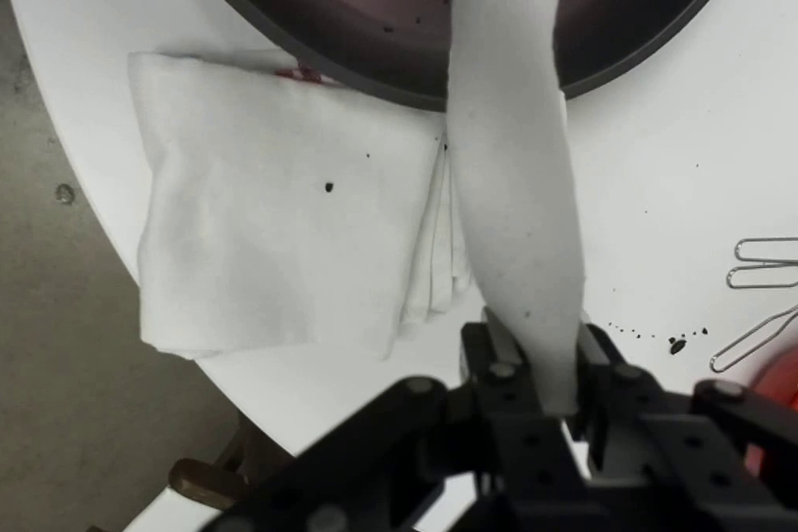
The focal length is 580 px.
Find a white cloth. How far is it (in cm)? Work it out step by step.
Pixel: (294, 163)
Opposite edges: (297, 81), (301, 343)
Span in pixels = sqrt((301 - 297)^2 + (343 - 81)^2) = 262 px
Real span ≈ 13.5 cm
Distance = focal length * real span / span in pixels = 580 * 13.5 / 262 = 29.9 cm
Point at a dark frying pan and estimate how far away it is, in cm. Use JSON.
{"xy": [375, 41], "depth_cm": 29.9}
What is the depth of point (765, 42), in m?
0.365
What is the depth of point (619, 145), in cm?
36.5
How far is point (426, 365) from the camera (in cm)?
37.8
